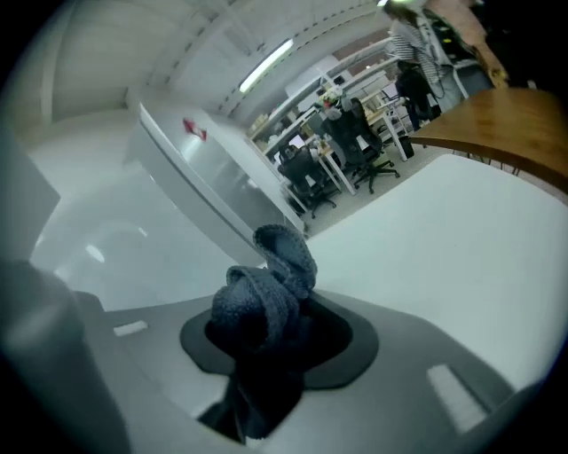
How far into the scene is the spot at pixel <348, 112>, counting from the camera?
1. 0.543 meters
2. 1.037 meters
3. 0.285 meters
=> 2.
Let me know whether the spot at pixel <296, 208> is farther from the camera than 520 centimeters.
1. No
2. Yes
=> 1.
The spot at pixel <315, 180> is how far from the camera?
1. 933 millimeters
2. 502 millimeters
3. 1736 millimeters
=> 3.
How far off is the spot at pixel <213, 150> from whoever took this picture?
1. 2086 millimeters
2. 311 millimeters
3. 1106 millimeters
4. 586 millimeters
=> 4.
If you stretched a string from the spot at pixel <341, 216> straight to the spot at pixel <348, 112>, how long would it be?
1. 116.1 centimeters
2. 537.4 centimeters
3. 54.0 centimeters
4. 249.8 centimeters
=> 1.
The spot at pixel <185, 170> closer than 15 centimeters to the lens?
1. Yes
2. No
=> 2.
